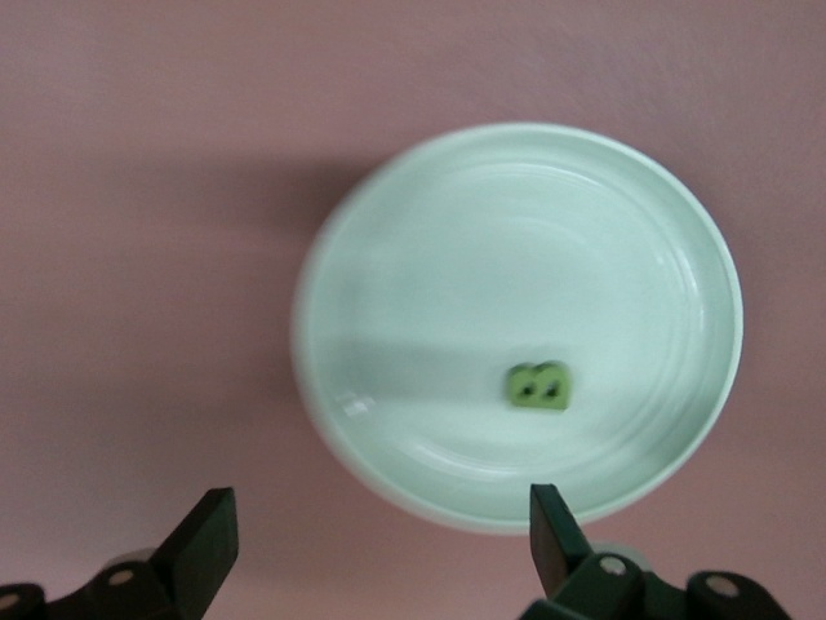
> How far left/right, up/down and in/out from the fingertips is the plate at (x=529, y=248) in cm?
right: 6.5 cm, up: 8.1 cm, forward: 7.9 cm
